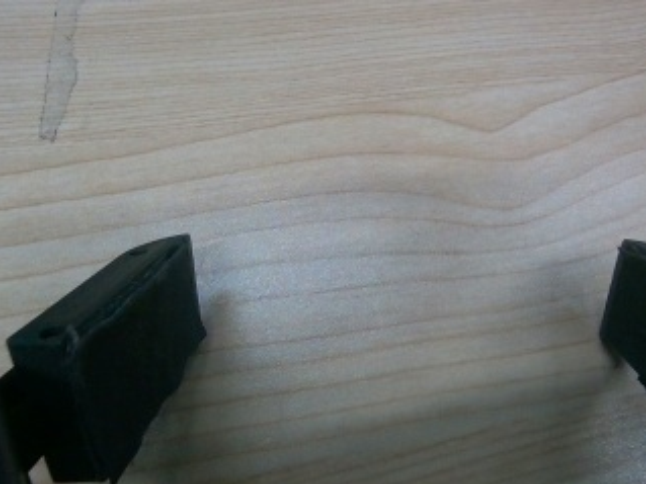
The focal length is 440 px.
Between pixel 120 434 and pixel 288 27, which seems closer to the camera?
pixel 120 434

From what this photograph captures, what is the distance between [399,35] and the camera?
0.146 meters

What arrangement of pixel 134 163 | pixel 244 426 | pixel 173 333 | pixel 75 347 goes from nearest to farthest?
pixel 75 347, pixel 173 333, pixel 244 426, pixel 134 163

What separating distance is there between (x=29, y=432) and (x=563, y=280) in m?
0.119

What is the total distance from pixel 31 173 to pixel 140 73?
0.142ft

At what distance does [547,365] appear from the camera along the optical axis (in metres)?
0.108

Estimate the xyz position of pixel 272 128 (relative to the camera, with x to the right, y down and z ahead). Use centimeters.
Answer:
(-1.5, -3.4, 13.4)

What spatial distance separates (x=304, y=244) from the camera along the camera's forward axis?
0.123 m

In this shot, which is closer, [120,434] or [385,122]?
[120,434]

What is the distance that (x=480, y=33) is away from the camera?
0.474ft

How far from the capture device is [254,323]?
0.116m

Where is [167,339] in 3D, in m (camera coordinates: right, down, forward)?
(-0.029, 0.018, 0.084)

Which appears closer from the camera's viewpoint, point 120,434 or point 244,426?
point 120,434

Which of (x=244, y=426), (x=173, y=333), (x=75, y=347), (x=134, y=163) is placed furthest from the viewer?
(x=134, y=163)

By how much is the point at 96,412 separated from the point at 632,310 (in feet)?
0.309

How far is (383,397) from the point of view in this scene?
4.23 inches

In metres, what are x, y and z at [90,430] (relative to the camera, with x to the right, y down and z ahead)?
(-0.033, 0.027, 0.066)

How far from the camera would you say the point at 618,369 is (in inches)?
4.17

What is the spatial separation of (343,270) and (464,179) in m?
0.045

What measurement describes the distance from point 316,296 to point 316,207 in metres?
0.026

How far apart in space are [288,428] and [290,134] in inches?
3.22

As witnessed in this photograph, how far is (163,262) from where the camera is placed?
8.4 cm

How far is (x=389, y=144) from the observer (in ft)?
0.429
